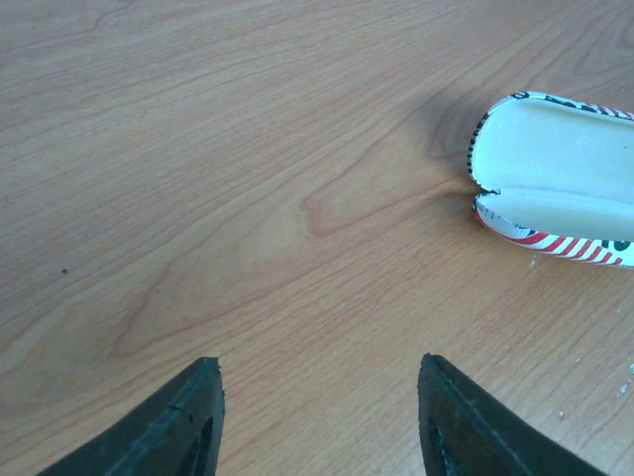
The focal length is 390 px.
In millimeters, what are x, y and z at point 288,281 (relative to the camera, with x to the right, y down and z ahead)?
(-12, 20, 189)

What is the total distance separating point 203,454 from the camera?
0.08m

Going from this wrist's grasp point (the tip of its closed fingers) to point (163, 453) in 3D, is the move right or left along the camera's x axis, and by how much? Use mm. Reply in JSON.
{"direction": "left", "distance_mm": 27}

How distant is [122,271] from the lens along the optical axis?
0.17 metres

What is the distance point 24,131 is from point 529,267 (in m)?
0.28

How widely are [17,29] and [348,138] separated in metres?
0.19

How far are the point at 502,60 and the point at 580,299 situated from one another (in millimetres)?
181

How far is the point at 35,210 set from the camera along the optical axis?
0.17m

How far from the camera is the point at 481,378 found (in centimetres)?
19.5

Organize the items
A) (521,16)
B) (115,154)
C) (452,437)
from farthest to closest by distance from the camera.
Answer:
(521,16)
(115,154)
(452,437)

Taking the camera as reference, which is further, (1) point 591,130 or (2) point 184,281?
(1) point 591,130

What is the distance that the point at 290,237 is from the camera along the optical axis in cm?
19.8

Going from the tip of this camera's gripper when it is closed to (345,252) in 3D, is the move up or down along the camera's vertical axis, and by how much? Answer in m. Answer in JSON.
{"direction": "up", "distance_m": 0.028}

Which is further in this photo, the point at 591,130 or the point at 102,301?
the point at 591,130

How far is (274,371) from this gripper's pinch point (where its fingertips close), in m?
0.08

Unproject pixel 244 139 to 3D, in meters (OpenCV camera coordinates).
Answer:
(-0.038, -0.055, 0.212)

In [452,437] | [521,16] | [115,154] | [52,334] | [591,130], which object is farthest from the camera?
[521,16]

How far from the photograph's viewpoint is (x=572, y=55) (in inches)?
12.23

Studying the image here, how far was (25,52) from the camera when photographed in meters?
0.20

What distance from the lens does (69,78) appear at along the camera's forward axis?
0.659ft

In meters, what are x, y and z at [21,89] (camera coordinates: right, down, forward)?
(-0.147, -0.075, 0.192)

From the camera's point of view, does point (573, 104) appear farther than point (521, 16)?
No

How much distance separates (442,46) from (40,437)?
31.9cm

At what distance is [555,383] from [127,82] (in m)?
0.28

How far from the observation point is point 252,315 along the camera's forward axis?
0.589ft

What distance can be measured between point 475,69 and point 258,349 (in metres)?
0.24

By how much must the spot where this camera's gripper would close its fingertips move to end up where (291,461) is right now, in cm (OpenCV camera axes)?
(-1.1, 5.9, 6.7)
